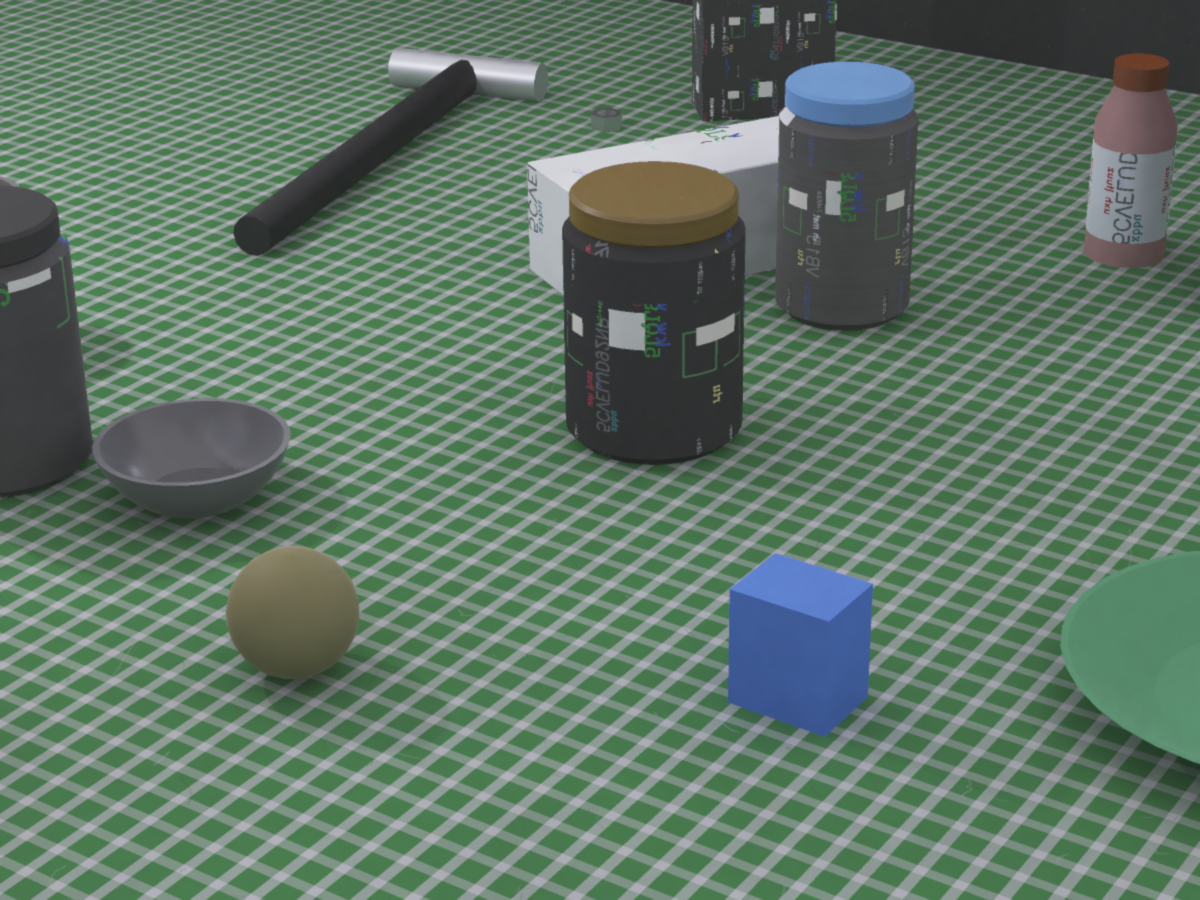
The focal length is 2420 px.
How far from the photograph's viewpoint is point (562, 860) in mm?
896

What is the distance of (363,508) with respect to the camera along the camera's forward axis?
114.5cm

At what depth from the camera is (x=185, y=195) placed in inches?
59.93

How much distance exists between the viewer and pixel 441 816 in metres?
0.92

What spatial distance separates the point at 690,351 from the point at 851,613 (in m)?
0.23

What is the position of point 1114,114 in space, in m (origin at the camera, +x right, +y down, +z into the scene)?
(0.291, -0.190, 1.369)

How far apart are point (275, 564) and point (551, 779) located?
0.15m

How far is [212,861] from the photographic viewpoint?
0.90 meters

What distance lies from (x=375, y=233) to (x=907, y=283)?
13.17 inches

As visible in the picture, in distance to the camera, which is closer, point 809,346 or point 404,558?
point 404,558

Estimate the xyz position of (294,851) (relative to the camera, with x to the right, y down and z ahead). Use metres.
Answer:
(-0.114, 0.150, 0.903)

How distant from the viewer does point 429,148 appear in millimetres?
1595

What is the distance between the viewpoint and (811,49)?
5.326ft

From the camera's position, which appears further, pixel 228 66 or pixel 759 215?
pixel 228 66

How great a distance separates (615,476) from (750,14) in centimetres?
53.8

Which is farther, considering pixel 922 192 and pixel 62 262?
pixel 922 192

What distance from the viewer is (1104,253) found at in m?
1.40
